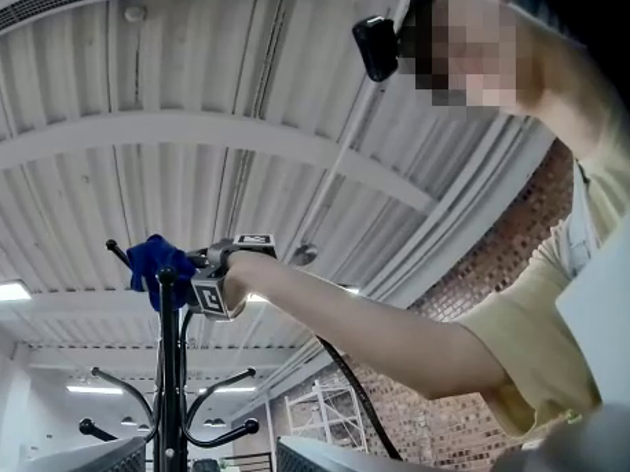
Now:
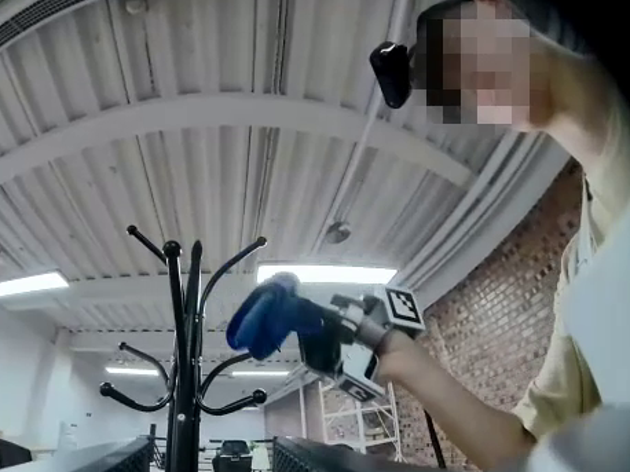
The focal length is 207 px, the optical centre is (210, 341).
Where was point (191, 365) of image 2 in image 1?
[176, 394]
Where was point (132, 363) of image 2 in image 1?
[95, 382]
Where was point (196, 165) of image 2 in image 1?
[170, 182]
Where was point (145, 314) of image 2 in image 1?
[109, 330]
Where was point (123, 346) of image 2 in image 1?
[94, 370]
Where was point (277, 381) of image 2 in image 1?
[243, 397]
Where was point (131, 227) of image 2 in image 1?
[110, 242]
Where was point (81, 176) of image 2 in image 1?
[53, 184]
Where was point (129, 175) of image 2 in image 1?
[102, 187]
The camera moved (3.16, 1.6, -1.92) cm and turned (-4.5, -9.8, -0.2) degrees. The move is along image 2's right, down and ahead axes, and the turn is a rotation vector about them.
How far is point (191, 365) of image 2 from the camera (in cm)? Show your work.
In image 1: (176, 394)
Lens distortion: small
With the camera's turn undone = (176, 394) rotated by (4.5, 9.8, 0.2) degrees = (212, 376)
Shift in x = 212 - 191 = 21 px
Pixels from centre = 212 - 210 = 2 px
Depth = (focal length * move right - pixels from centre * move ahead) / shift = (207 * 3.16 - 2 * (-1.92)) / 21 = (654.12 - (-3.84)) / 21 = 657.96 / 21 = 31.3 cm
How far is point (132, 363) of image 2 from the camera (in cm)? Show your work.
In image 1: (95, 382)
Lens distortion: too large to triangulate
Depth by eye: about 449.1 cm
